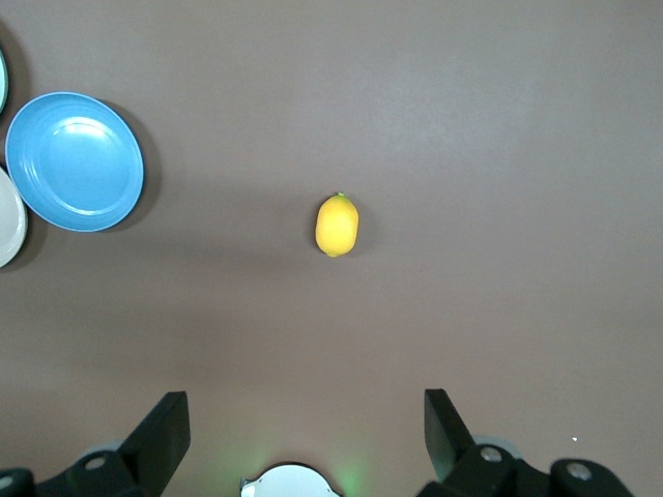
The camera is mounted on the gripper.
Across, is the lemon bigger than 100 mm? no
Give me the longest visible dimension of the lemon. (in millimeters) approx. 89 mm
Where along the depth axis is the lemon, counting from the camera (millimeters)? approx. 553 mm
Between the blue plate located at column 73, row 159 and the lemon located at column 337, row 224, how far is it (millimeters)? approx. 409 mm
